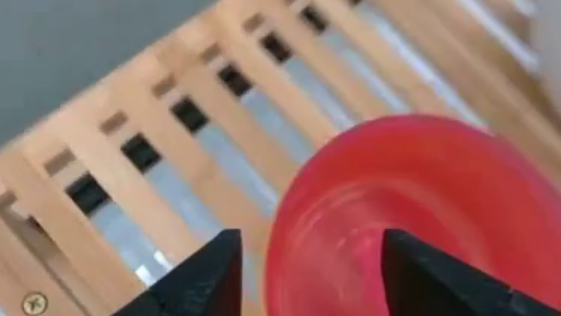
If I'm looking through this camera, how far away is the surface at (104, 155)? 199 mm
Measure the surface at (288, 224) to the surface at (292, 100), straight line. 75 mm
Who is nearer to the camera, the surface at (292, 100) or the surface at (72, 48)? the surface at (292, 100)
